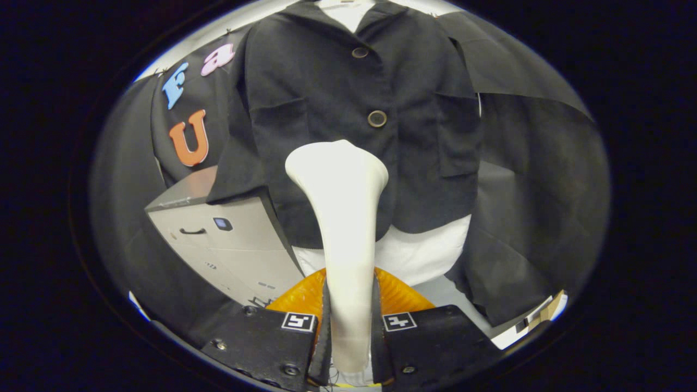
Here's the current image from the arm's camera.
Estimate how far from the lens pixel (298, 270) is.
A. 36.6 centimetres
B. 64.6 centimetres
A.
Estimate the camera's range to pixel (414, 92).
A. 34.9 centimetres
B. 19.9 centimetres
B.
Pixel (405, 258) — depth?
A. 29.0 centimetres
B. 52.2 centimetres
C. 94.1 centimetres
A.
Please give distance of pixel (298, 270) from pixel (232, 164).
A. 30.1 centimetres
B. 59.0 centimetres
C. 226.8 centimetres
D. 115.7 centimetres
A.
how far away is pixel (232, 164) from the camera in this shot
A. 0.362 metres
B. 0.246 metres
B.
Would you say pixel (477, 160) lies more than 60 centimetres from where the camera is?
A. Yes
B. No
B.
